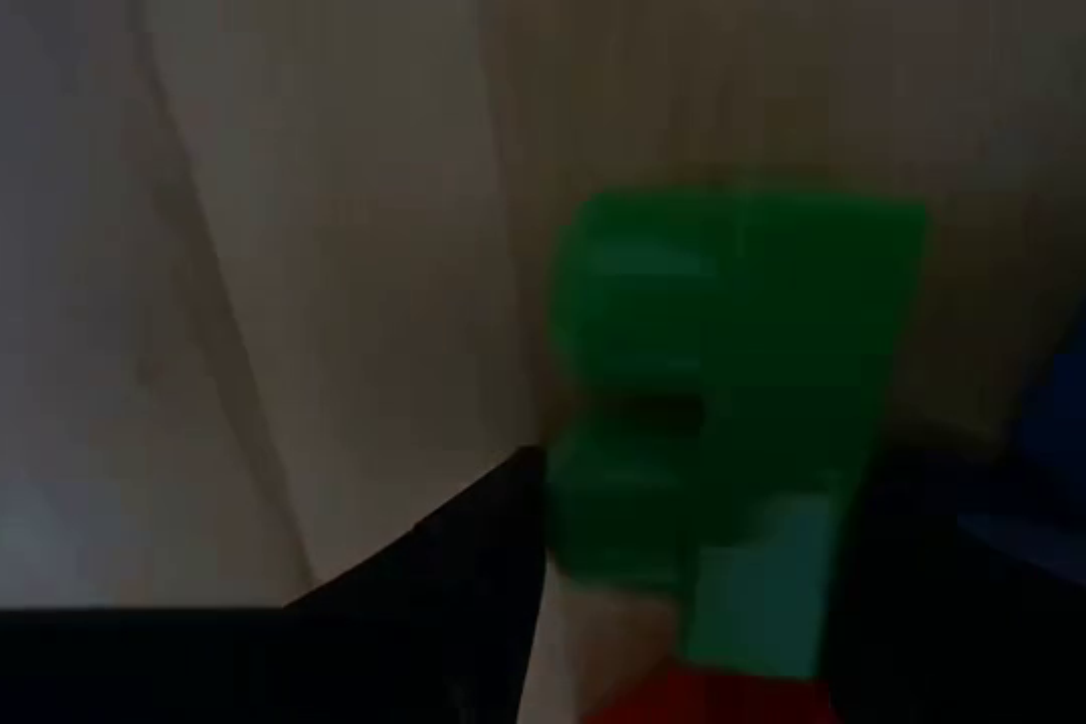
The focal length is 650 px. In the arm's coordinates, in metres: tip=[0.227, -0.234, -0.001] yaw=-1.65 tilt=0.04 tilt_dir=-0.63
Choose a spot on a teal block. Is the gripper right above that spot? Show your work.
Teal block: at (757, 582)
Where the gripper would land: (668, 481)
Offset right in the image: about 0.009 m
Offset up in the image: about -0.001 m
Image right, in the arm's axes = (cos(yaw), sin(yaw)) = (cos(-1.65), sin(-1.65)) = (-0.079, -0.997)
Image up, in the arm's axes = (-sin(yaw), cos(yaw)) = (0.997, -0.079)
Move = offset right * image right + offset up * image up = 0.009 * (-0.079, -0.997) + (-0.001) * (0.997, -0.079) = (-0.002, -0.009) m
Target = tip + move = (0.227, -0.234) + (-0.002, -0.009) = (0.225, -0.243) m
Length of the move = sqrt((-0.002)^2 + (-0.009)^2) = 0.009 m
Lined up (within 0.02 m)? 0.009 < 0.02, so yes
